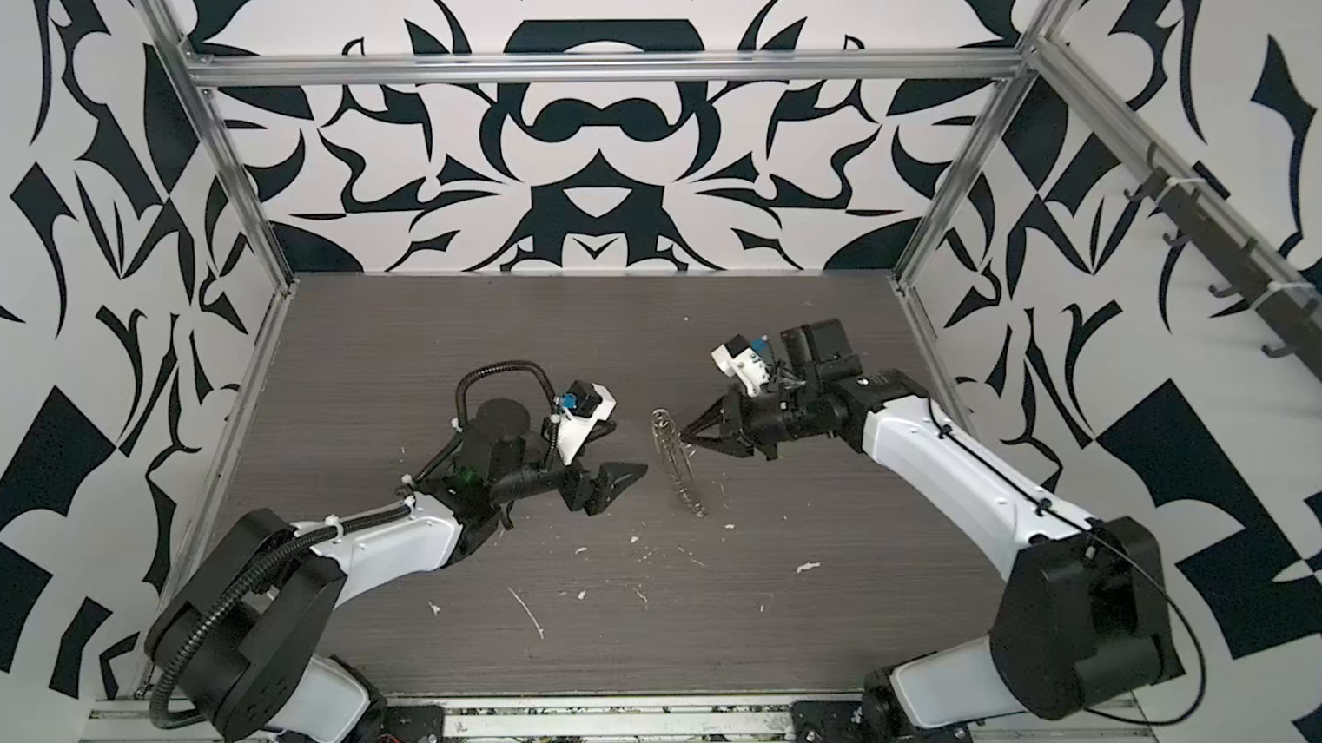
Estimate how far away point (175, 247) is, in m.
0.96
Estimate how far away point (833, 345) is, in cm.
68.9
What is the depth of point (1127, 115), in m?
0.78
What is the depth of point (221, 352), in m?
1.01
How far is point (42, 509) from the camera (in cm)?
69.4
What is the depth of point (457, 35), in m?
0.93
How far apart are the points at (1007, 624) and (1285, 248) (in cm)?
48.6
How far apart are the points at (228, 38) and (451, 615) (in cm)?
85.1
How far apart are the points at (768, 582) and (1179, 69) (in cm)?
75.7
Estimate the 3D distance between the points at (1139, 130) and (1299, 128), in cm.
15.7
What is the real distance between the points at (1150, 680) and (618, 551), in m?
0.56
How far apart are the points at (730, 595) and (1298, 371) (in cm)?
60.1
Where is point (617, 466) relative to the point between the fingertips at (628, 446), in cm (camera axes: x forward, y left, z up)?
-6.7, 1.9, -1.2
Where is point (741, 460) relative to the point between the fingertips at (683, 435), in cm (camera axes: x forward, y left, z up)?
-3.7, -6.3, -2.5
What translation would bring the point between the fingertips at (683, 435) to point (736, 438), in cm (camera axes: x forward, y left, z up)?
-9.3, -4.2, 0.9
